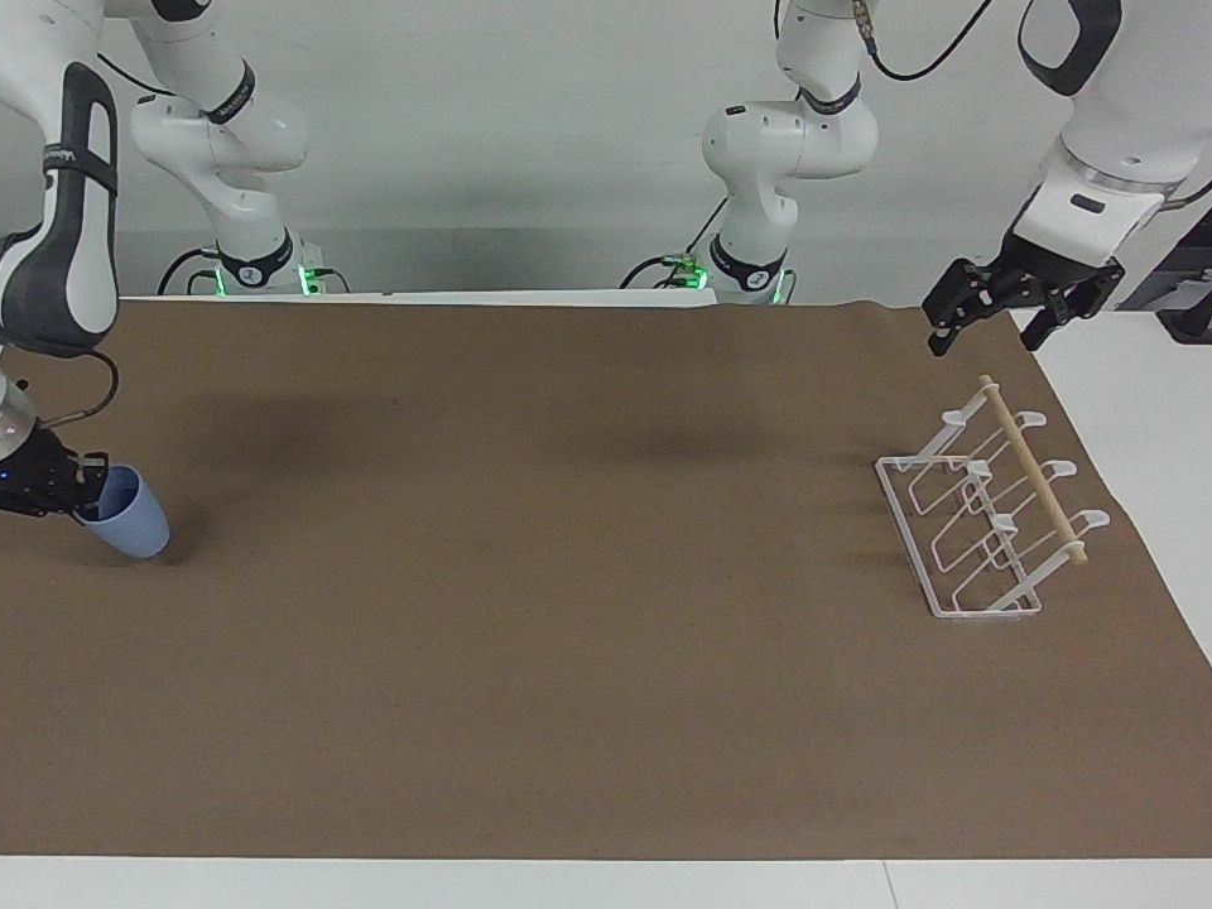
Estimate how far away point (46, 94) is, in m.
0.663
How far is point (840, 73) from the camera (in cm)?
103.0
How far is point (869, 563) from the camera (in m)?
0.981
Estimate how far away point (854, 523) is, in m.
1.016
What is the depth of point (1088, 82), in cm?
55.1
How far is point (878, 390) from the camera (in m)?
1.150
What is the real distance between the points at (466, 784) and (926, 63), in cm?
164.8
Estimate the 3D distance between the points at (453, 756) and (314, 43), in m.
1.345
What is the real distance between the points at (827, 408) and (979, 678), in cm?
40.7
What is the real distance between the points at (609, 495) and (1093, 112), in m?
0.634
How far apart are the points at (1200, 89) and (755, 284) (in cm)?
82.5
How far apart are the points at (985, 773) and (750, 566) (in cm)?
32.3
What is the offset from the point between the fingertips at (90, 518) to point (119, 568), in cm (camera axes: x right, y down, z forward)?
-0.2, 6.9, 7.4
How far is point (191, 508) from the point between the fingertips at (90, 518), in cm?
14.3
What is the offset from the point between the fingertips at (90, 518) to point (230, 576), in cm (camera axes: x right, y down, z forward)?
13.7, 7.8, 7.1
